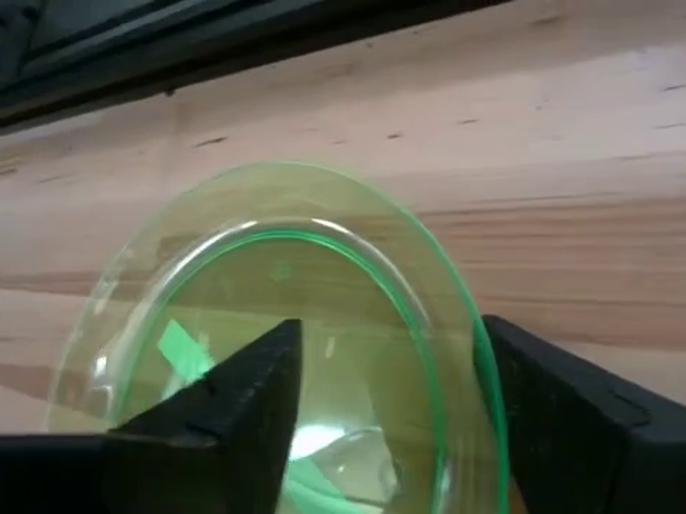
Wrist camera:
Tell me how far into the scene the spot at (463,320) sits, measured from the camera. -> 0.104 m
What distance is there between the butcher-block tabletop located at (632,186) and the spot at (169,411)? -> 0.094 m
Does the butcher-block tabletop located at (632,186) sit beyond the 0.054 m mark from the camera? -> yes
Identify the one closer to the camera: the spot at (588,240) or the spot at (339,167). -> the spot at (588,240)
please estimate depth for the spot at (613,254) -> 0.091 m
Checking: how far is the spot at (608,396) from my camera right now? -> 0.066 m
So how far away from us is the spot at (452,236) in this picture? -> 0.109 m
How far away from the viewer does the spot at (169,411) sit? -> 0.063 m
